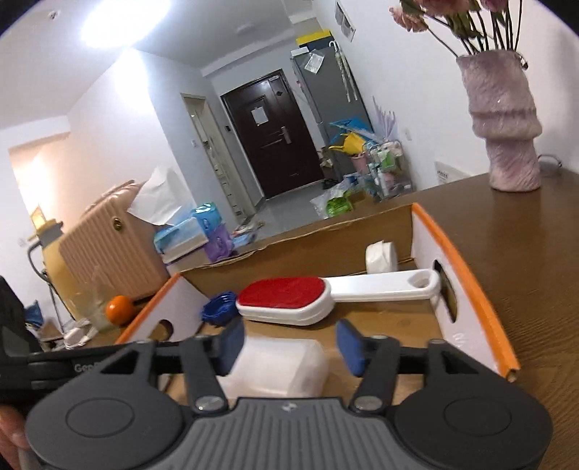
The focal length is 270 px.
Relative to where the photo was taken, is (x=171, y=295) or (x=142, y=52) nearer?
(x=171, y=295)

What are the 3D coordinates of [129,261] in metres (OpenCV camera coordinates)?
(-0.323, 0.000, 0.471)

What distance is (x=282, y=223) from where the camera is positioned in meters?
3.307

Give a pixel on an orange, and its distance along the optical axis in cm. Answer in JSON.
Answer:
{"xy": [119, 309], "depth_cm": 45.1}

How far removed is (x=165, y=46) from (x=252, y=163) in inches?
101.43

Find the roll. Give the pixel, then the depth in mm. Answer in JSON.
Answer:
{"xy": [380, 256], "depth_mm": 254}

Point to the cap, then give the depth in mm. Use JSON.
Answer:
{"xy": [217, 311], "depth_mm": 328}

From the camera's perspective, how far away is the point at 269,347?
200 millimetres

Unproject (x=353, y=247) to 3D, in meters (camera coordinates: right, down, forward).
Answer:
(0.070, -0.016, 0.296)

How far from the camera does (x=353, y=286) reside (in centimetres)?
24.3

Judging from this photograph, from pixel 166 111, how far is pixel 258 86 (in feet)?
6.888

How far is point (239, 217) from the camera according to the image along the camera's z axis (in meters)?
3.742

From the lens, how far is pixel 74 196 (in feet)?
8.695

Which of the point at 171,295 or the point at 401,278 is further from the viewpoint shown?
the point at 171,295

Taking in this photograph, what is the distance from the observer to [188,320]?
32.9cm

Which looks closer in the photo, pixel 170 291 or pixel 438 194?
pixel 170 291

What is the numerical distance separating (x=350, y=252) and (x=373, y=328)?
0.099 meters

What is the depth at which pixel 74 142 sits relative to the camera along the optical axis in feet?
7.639

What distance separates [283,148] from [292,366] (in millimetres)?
4581

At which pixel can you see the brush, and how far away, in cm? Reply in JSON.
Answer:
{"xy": [289, 299], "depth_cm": 26.7}

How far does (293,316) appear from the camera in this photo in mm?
254
